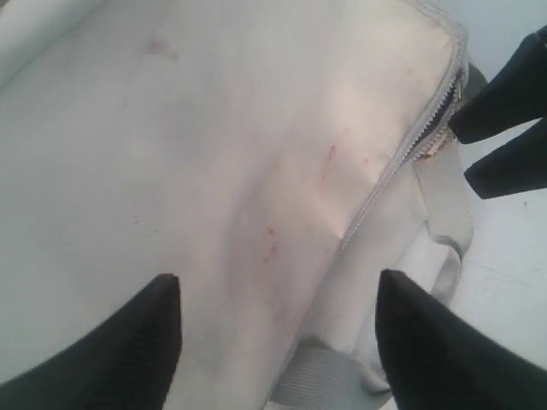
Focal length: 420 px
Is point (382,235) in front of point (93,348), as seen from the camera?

No.

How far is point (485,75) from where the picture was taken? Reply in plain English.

Maybe 468 millimeters.

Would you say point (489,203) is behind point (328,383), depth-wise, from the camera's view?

Yes.

